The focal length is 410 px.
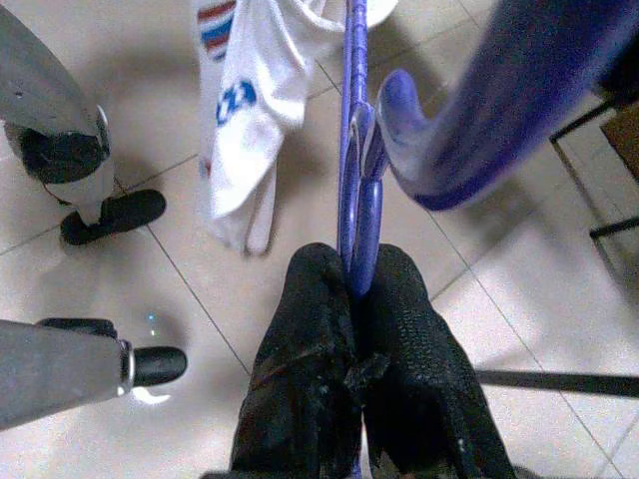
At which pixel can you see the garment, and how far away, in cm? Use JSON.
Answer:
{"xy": [249, 101], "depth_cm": 42.2}

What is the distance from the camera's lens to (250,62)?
1.285 ft

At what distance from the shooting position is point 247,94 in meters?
0.416

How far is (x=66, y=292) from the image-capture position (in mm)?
711

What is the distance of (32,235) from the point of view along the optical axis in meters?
0.718

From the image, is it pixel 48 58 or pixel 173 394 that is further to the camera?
pixel 173 394

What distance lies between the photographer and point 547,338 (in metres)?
0.975

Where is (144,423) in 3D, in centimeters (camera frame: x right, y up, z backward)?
(-29.2, -31.1, -68.7)

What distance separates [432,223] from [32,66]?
2.712ft

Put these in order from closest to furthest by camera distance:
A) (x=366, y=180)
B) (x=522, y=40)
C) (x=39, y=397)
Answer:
(x=522, y=40) → (x=366, y=180) → (x=39, y=397)

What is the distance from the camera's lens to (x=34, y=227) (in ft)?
2.367

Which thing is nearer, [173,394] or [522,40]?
[522,40]

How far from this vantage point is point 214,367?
2.447ft

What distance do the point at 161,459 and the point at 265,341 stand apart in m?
0.763

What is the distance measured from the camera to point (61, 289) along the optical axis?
0.710 metres

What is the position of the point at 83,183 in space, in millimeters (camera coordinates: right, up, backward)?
(-290, 71, -502)

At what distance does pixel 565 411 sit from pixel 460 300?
35.3cm

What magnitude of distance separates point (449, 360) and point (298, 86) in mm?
398
